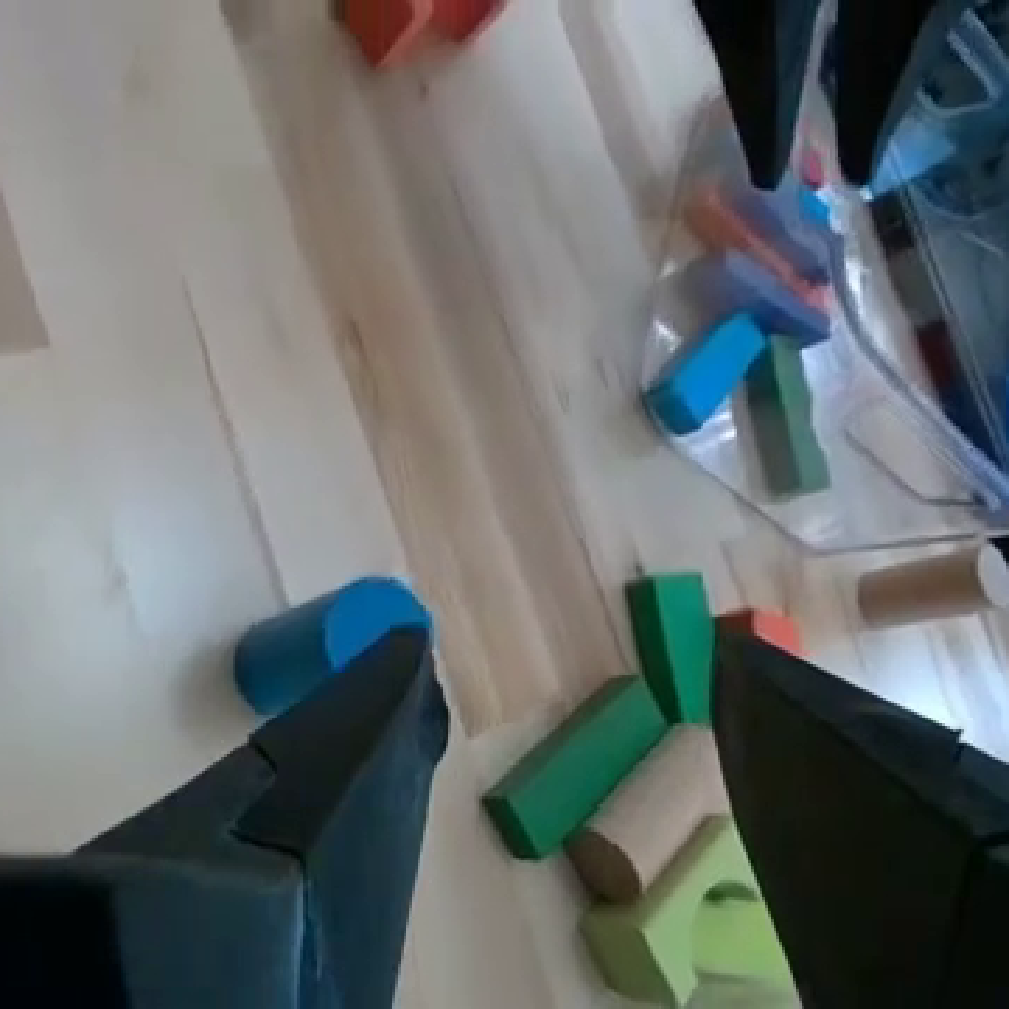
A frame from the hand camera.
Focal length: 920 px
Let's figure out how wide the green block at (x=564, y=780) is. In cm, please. 2.7 centimetres
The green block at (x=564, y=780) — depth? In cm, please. 29.5 centimetres
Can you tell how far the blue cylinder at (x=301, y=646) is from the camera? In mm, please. 218 millimetres
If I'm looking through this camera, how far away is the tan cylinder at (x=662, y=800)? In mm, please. 302 millimetres
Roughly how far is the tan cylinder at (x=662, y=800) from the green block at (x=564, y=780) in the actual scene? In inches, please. 1.4 inches
